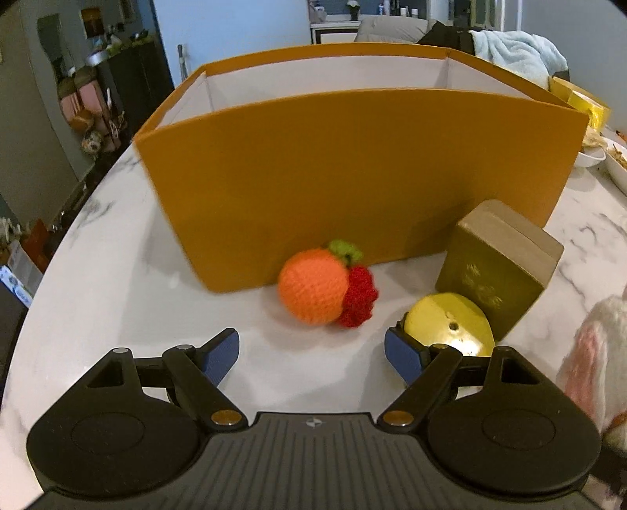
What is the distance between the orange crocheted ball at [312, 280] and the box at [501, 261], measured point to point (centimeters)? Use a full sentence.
The orange crocheted ball at [312, 280] and the box at [501, 261] sit about 9.3 centimeters from each other.
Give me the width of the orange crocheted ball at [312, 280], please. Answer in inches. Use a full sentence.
The orange crocheted ball at [312, 280] has a width of 1.4 inches.
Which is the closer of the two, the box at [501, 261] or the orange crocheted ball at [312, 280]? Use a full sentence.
When the box at [501, 261] and the orange crocheted ball at [312, 280] are compared by distance to the camera, the closer is the box.
